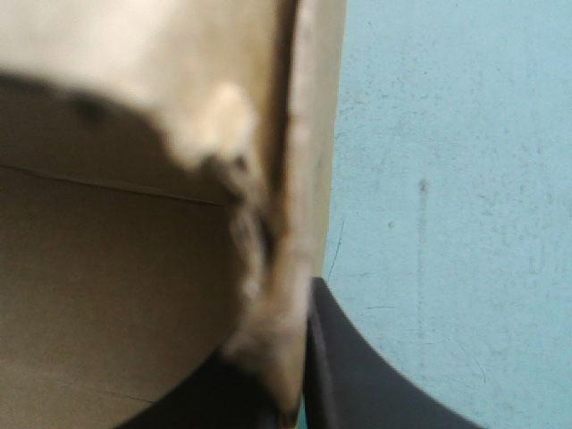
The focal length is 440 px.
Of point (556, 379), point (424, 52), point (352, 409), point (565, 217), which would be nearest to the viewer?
point (352, 409)

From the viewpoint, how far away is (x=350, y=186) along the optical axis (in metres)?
0.31

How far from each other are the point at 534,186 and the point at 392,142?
10.2cm

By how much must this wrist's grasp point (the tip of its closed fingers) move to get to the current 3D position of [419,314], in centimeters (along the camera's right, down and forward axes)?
(8.2, 4.3, 15.3)

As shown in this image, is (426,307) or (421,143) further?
(421,143)

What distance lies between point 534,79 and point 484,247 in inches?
5.84

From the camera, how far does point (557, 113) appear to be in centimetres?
33.4

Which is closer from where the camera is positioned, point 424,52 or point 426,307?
point 426,307

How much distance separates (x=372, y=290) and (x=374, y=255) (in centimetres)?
2.3

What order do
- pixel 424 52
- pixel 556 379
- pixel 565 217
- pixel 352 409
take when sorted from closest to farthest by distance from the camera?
pixel 352 409
pixel 556 379
pixel 565 217
pixel 424 52

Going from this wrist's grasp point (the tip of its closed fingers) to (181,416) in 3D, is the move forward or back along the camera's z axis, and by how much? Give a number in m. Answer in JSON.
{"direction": "back", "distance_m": 0.061}

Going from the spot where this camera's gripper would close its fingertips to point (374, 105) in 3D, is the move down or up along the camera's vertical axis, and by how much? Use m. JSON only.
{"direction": "up", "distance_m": 0.098}

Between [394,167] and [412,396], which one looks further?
[394,167]

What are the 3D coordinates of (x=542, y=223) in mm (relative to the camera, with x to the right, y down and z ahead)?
(174, 20, 300)

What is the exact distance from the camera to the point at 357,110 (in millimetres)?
332

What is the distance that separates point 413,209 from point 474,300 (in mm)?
68

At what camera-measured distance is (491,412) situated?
10.08 inches

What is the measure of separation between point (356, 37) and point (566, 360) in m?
0.27

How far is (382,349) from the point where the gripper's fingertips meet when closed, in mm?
168

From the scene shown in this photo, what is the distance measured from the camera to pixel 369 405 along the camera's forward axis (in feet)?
0.21

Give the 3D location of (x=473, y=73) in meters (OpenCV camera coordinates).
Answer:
(0.146, -0.093, 0.346)

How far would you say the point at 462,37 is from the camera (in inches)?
14.16

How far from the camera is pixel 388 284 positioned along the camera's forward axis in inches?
11.11

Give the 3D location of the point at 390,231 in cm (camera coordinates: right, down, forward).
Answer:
(7.0, 2.6, 29.6)

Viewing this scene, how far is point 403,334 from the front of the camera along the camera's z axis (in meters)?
0.27

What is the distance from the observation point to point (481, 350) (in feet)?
0.88

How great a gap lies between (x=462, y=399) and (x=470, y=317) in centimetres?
4.7
